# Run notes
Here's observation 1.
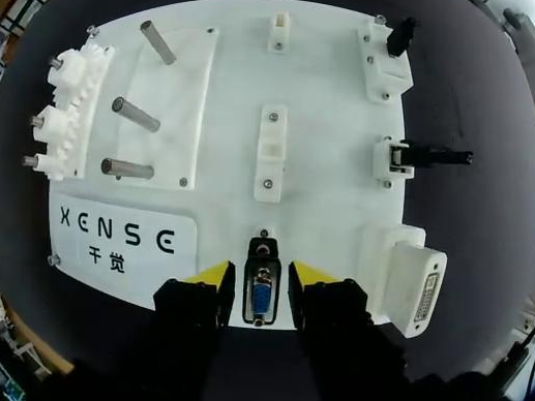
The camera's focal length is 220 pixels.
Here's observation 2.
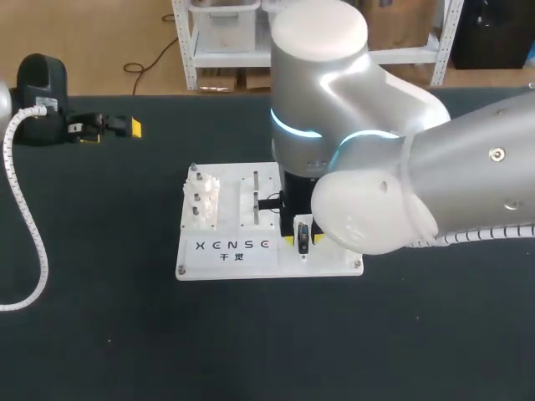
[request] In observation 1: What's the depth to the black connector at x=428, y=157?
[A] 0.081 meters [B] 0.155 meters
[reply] [A] 0.081 meters
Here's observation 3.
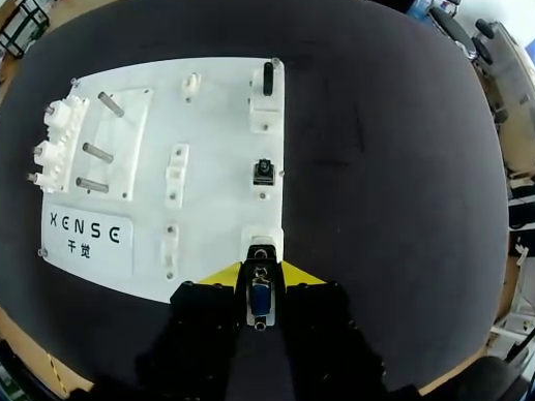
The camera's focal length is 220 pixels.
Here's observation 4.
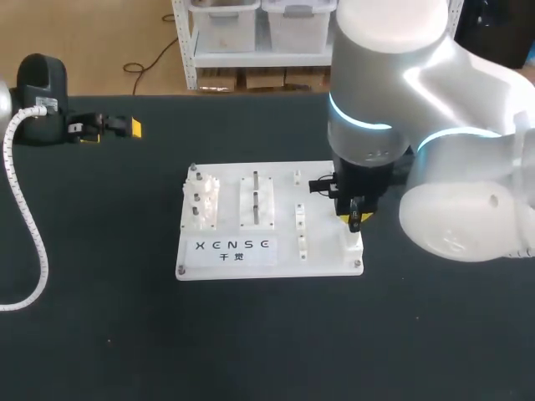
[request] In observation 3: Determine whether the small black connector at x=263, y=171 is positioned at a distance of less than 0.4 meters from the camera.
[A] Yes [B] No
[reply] [A] Yes
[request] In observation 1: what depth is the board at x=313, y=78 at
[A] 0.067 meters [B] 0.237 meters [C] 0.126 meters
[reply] [C] 0.126 meters
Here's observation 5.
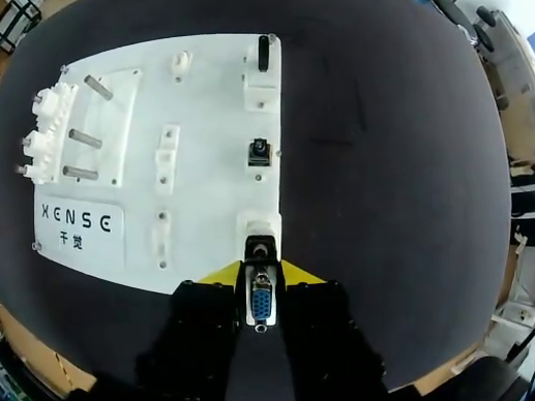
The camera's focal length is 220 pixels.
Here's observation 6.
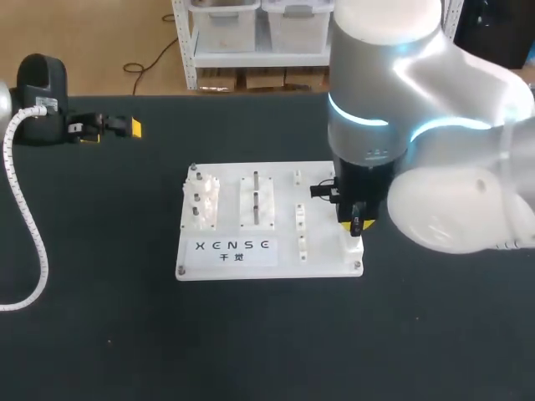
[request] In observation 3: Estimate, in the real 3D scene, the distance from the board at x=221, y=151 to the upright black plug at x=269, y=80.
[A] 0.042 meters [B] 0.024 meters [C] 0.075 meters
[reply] [C] 0.075 meters
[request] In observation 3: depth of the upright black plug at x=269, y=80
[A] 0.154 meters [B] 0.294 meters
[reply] [A] 0.154 meters
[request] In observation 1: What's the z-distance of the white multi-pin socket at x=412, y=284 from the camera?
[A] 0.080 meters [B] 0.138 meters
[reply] [A] 0.080 meters
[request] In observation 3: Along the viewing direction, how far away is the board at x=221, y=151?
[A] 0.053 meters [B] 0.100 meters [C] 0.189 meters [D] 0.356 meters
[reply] [C] 0.189 meters
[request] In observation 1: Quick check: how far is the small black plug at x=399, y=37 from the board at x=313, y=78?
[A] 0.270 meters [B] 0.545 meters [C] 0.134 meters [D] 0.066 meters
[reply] [D] 0.066 meters
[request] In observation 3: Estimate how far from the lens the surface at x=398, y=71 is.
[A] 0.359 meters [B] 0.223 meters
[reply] [B] 0.223 meters
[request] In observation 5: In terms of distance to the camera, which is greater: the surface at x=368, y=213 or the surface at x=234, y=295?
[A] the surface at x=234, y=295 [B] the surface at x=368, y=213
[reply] [B] the surface at x=368, y=213
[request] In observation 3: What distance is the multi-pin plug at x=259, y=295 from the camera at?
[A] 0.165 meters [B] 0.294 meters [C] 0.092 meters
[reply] [C] 0.092 meters
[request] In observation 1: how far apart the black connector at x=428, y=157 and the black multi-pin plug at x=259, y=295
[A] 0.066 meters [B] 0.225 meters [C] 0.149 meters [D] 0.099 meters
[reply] [D] 0.099 meters
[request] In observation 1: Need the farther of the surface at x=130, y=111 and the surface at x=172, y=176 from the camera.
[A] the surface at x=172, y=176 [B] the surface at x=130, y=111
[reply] [A] the surface at x=172, y=176
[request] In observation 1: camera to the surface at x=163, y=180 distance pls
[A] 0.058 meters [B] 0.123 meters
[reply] [B] 0.123 meters
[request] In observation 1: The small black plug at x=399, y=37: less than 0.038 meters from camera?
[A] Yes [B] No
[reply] [B] No
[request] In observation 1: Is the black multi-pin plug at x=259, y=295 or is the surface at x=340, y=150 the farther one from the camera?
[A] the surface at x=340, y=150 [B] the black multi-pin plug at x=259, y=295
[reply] [A] the surface at x=340, y=150
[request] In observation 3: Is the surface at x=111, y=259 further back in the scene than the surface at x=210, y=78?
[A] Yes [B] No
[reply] [B] No
